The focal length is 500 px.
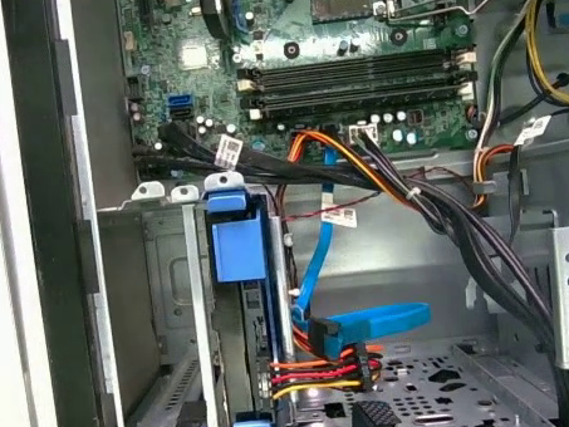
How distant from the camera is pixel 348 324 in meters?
0.221

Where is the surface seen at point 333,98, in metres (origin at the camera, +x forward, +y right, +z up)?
(0.349, 0.033, 0.079)

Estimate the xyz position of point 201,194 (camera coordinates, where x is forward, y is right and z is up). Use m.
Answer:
(0.221, -0.037, 0.009)

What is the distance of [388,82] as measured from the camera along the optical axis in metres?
0.355

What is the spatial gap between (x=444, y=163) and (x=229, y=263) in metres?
0.211

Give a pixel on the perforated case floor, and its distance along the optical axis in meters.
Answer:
(454, 401), 0.291 meters

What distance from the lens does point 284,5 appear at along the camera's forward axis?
1.171 feet

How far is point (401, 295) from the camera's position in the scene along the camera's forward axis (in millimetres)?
380

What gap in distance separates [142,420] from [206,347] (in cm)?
7.0

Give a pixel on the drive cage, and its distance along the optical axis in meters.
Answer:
(171, 302), 0.373 meters

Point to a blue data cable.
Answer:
[366,323]

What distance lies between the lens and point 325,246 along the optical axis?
0.309 m

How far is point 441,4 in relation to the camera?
1.143ft

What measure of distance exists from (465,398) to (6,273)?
0.341 metres

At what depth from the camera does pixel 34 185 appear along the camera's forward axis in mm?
201

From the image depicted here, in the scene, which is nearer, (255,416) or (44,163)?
(44,163)

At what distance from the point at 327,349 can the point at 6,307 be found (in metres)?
0.284

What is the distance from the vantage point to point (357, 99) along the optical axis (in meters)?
0.335

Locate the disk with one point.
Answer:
[238,314]

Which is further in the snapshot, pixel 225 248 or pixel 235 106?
pixel 235 106

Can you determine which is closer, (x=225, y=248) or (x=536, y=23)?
(x=225, y=248)
